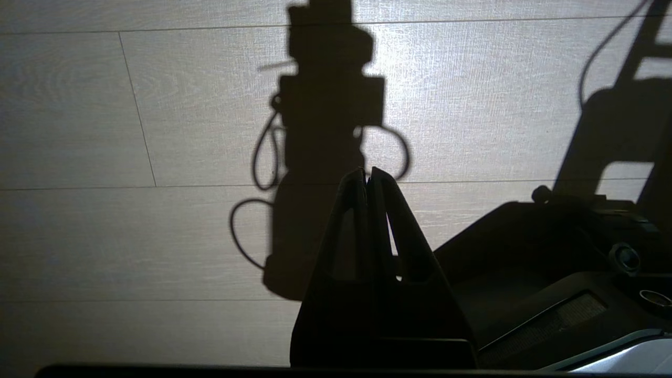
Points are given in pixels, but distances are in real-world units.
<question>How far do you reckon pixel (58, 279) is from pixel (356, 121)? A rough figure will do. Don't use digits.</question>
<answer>Twenty-one inches</answer>
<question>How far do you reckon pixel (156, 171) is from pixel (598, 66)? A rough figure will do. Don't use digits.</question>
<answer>Twenty-three inches</answer>
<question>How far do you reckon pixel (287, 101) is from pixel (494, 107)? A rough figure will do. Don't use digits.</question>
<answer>Ten inches</answer>
